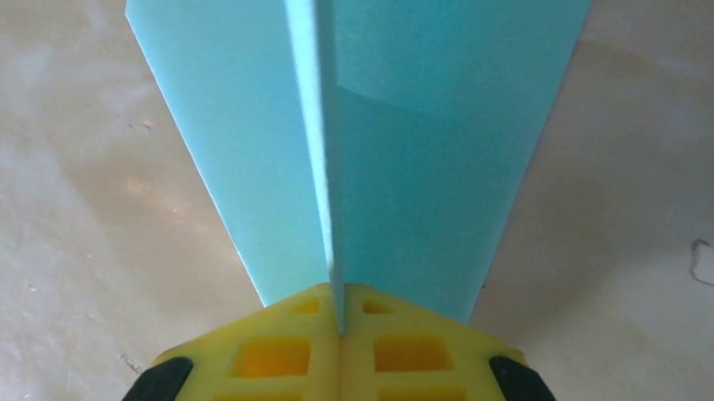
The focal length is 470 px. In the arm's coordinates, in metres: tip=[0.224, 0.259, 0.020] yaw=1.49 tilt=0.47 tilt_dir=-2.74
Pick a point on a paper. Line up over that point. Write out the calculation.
Paper: at (357, 15)
Going straight down, the gripper lands at: (349, 287)
Gap right in the image ≈ 0.002 m
Gap up in the image ≈ 0.059 m
Image right, in the arm's axes = (cos(yaw), sin(yaw)) = (cos(1.49), sin(1.49)) = (0.081, 0.997)
Image up, in the arm's axes = (-sin(yaw), cos(yaw)) = (-0.997, 0.081)
Move = gap right × image right + gap up × image up = 0.002 × (0.081, 0.997) + 0.059 × (-0.997, 0.081) = (-0.059, 0.007) m
Goal = tip + move = (0.224, 0.259) + (-0.059, 0.007) = (0.165, 0.266) m
Distance to move = √((-0.059)² + 0.007²) = 0.059 m
Lined up to begin with (within 0.02 m)? 0.059 ≥ 0.02, so no
